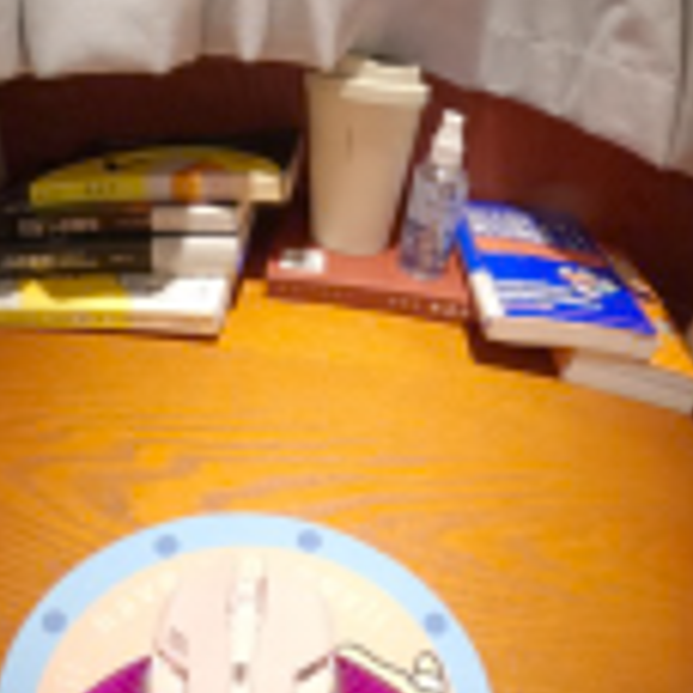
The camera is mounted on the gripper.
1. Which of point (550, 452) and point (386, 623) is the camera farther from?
point (550, 452)
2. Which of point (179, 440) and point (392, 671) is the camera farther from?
point (179, 440)
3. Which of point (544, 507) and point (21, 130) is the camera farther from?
point (21, 130)
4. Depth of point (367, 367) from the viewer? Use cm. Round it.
36
